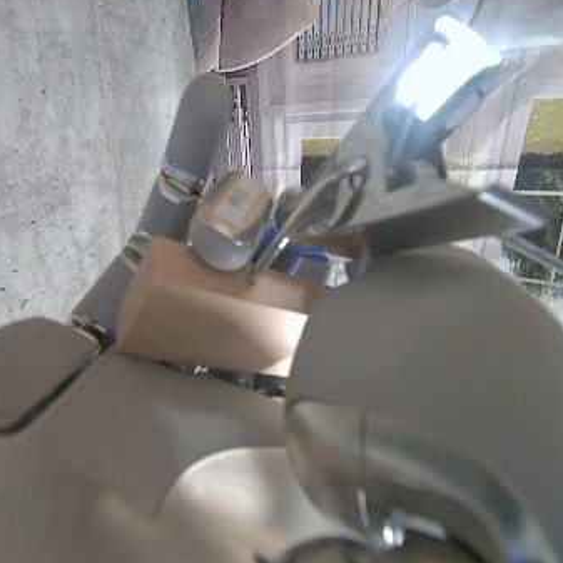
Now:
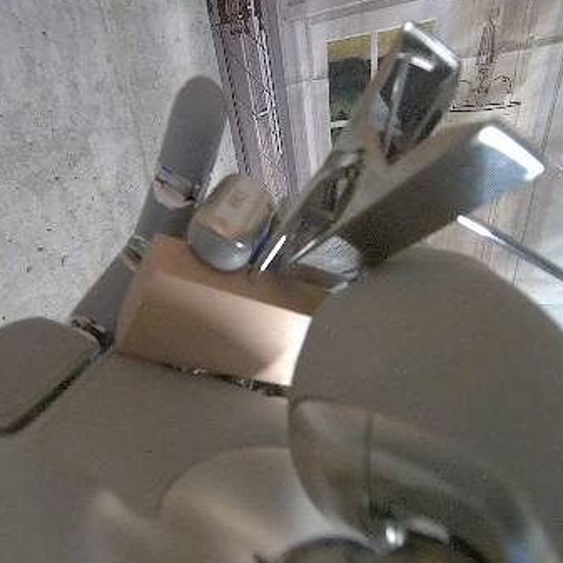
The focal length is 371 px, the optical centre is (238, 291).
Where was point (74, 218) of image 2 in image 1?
[43, 262]
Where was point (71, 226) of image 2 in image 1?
[38, 270]
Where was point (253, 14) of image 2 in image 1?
[238, 106]
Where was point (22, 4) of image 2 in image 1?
[28, 63]
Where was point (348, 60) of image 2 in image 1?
[319, 157]
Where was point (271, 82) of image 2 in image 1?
[249, 165]
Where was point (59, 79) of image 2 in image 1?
[51, 132]
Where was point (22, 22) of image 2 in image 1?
[25, 78]
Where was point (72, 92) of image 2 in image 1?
[62, 146]
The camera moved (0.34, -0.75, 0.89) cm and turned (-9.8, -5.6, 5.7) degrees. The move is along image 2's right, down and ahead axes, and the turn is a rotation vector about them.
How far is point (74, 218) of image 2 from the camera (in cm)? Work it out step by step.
In image 1: (43, 262)
Lens distortion: small
Corrected for the turn = (43, 262) rotated by (9.8, 5.6, -5.7) degrees = (78, 217)
Shift in x = 78 − 74 = 4 px, too small to triangulate
Estimated depth ≈ 55.5 cm
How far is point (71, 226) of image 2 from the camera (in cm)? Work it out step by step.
In image 1: (38, 270)
Lens distortion: small
Corrected for the turn = (38, 270) rotated by (9.8, 5.6, -5.7) degrees = (75, 226)
Shift in x = 75 − 71 = 4 px, too small to triangulate
Estimated depth ≈ 55.1 cm
